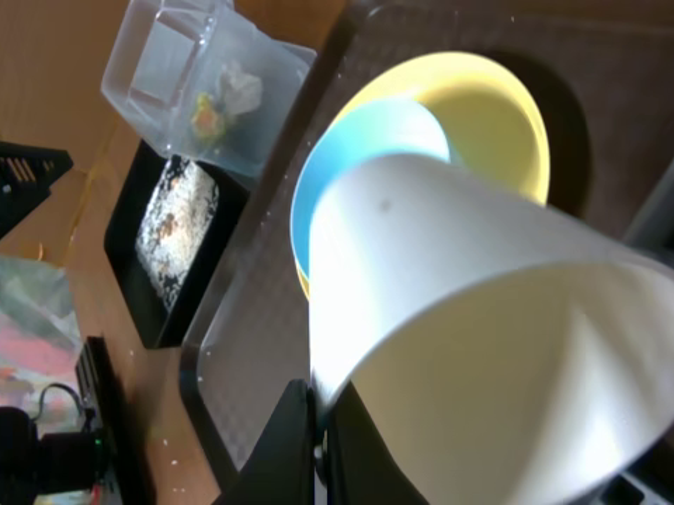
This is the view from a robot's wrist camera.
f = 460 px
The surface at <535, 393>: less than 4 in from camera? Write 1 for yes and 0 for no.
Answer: 0
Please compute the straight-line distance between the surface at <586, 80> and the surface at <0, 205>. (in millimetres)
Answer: about 396 mm
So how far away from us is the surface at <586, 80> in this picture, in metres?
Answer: about 0.238 m
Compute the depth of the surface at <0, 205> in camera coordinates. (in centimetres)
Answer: about 32.9 cm
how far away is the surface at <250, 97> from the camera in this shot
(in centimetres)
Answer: about 42.6 cm
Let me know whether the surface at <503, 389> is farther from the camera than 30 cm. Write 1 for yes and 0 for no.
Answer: 0
